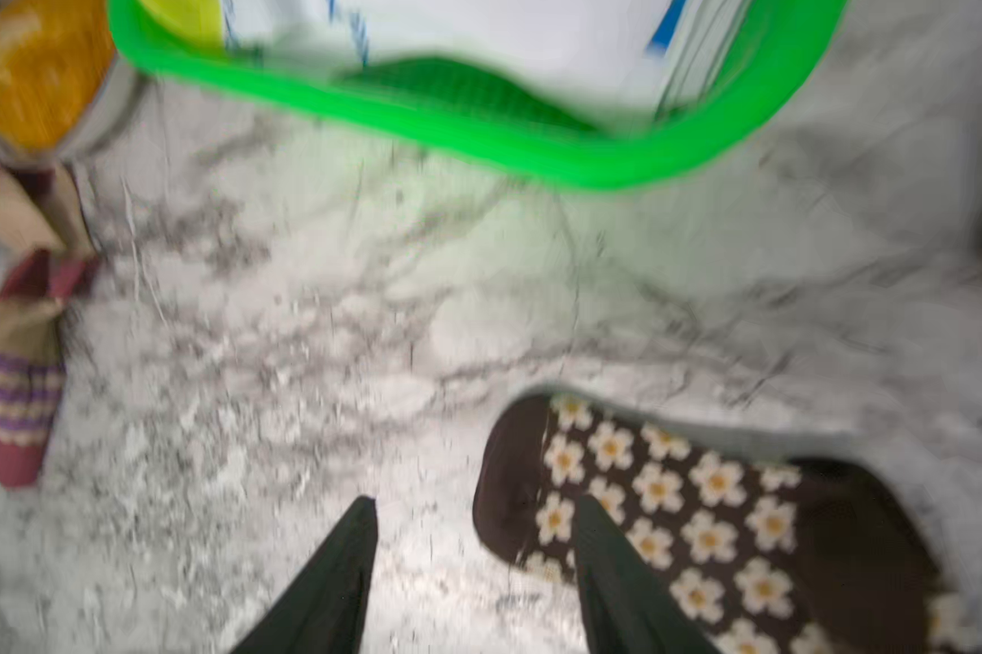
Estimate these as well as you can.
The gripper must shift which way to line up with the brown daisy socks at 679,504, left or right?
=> right
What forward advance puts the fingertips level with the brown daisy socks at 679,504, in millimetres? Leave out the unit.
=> 67
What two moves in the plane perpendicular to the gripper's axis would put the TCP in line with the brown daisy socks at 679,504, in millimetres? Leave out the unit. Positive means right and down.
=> [102, 80]
